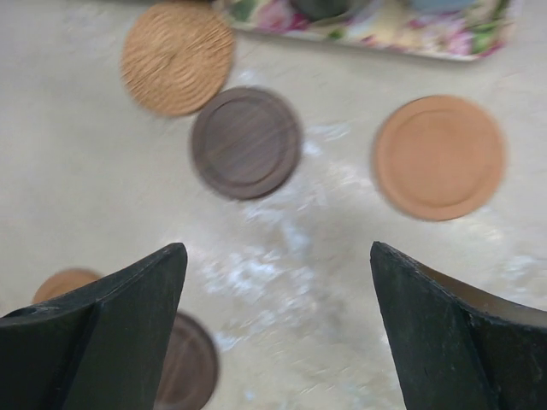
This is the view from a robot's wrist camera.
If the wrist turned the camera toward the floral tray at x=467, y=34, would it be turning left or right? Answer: Right
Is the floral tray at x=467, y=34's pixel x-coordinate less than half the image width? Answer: No
